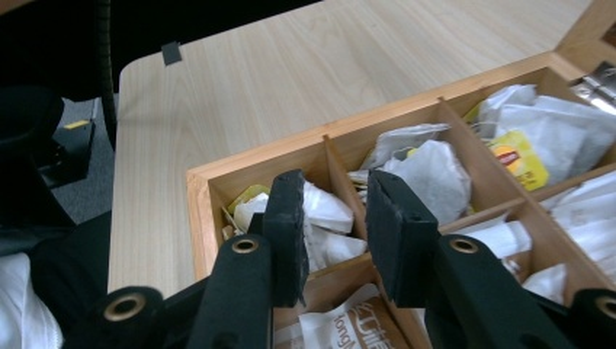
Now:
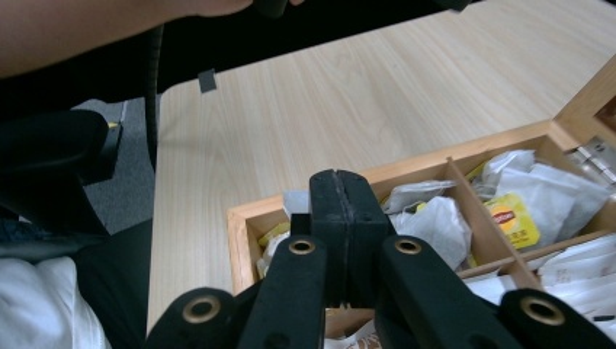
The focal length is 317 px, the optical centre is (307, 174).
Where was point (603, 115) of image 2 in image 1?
[613, 35]
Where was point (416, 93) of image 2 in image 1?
[398, 51]
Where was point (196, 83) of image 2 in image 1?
[160, 56]
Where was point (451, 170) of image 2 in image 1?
[443, 112]
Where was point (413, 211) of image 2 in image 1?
[403, 157]
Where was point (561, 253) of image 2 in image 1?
[576, 190]
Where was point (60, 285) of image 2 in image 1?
[11, 284]
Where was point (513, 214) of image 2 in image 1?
[517, 155]
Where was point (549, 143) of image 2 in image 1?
[551, 75]
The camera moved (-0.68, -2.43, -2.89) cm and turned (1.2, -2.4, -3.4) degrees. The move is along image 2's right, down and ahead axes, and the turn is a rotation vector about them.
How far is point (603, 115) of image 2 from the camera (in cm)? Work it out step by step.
Match in image 1: (613, 35)
Lens distortion: small
Without the rotation = (613, 35) rotated by (-1.2, 2.4, 3.4) degrees = (645, 56)
Parallax in y = 56 − 115 = -59 px
Pixels from centre = 56 − 174 = -118 px
Depth = (focal length × move down − pixels from centre × move ahead) / parallax = (317 × (-2.43) − (-118) × (-2.89)) / (-59) = (-770.31 − 341.02) / (-59) = -1111.33 / (-59) = 18.8 cm
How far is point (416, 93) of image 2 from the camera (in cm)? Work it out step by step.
Match in image 1: (398, 51)
Lens distortion: small
Without the rotation = (398, 51) rotated by (-1.2, 2.4, 3.4) degrees = (419, 63)
Parallax in y = 63 − 93 = -30 px
Pixels from centre = 63 − 174 = -111 px
Depth = (focal length × move down − pixels from centre × move ahead) / parallax = (317 × (-2.43) − (-111) × (-2.89)) / (-30) = (-770.31 − 320.79) / (-30) = -1091.1 / (-30) = 36.4 cm
